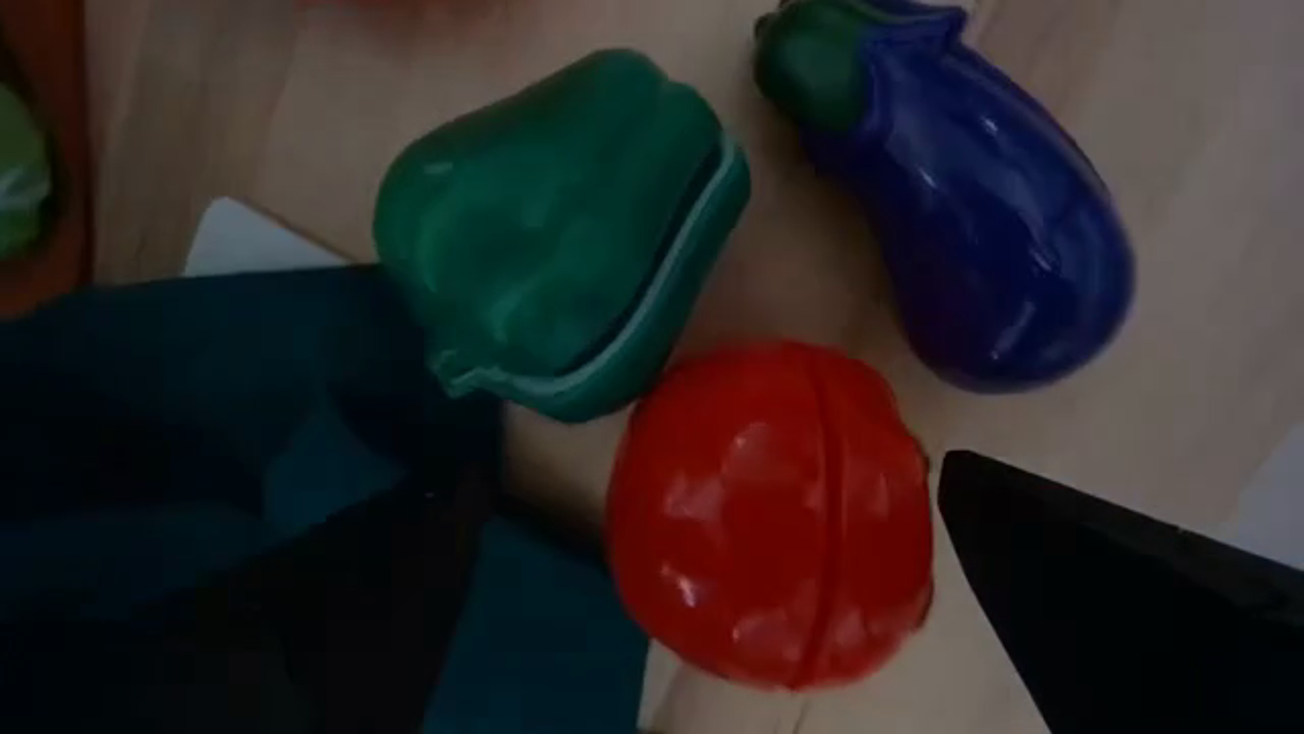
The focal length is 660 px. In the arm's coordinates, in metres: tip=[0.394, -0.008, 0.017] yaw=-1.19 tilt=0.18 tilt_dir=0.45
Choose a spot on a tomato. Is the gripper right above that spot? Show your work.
Tomato: at (775, 508)
Spot straight below the gripper: (717, 488)
Error right in the picture ~ 0.005 m
Error up in the picture ~ 0.005 m, ignoring height (the point only appears below the landing spot because of the viewpoint)
Picture right, in the arm's axes = (cos(yaw), sin(yaw)) = (cos(-1.19), sin(-1.19)) = (0.372, -0.928)
Picture up, in the arm's axes = (-sin(yaw), cos(yaw)) = (0.928, 0.372)
Move = error right * picture right + error up * picture up = 0.005 * (0.372, -0.928) + 0.005 * (0.928, 0.372) = (0.007, -0.003) m
Goal = tip + move = (0.394, -0.008) + (0.007, -0.003) = (0.401, -0.011) m
Length of the move = sqrt(0.007**2 + (-0.003)**2) = 0.008 m
Lined up (within 0.02 m)? 0.008 < 0.02, so yes
